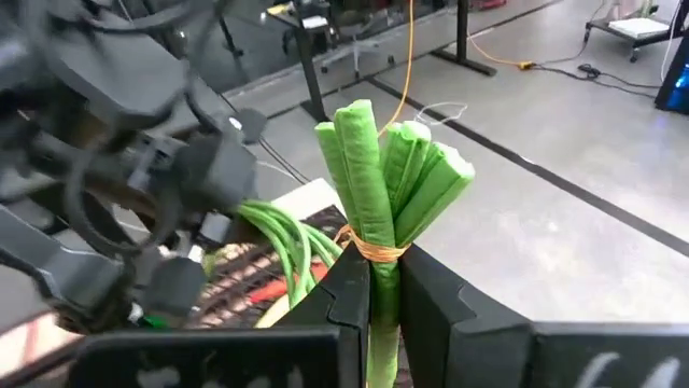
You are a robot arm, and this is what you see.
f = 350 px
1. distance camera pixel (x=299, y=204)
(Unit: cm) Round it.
67
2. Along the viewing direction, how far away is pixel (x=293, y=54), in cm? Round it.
361
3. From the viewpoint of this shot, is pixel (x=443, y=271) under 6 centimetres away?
No
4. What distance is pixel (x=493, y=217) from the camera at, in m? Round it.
1.71
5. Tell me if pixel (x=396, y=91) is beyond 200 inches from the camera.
No
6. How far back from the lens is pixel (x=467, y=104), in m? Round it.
2.54
